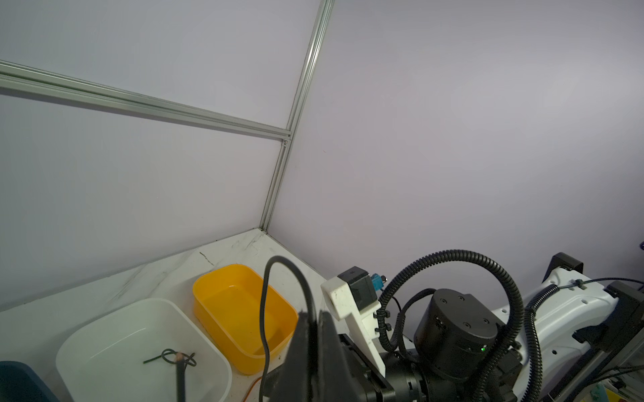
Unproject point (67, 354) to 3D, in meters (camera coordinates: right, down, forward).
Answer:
(-0.370, 0.219, 0.335)

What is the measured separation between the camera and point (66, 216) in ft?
1.46

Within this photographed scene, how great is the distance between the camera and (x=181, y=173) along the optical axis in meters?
0.60

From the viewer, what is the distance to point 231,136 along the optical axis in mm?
688

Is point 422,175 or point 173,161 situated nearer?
point 173,161

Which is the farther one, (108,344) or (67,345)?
(108,344)

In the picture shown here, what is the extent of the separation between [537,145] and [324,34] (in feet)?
2.29

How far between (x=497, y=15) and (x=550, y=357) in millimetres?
686

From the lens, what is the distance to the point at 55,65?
0.35m

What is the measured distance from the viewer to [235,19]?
1.804ft

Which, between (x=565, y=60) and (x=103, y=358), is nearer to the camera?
(x=103, y=358)

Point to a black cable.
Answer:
[278,258]

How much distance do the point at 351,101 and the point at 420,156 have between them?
28.6 cm

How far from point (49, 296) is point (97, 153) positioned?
0.28 meters

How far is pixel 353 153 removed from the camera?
30.98 inches

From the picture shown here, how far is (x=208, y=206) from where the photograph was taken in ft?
2.37

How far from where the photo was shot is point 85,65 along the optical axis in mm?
380

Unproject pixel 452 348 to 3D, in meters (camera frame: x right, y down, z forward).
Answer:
(0.126, 0.131, 0.210)
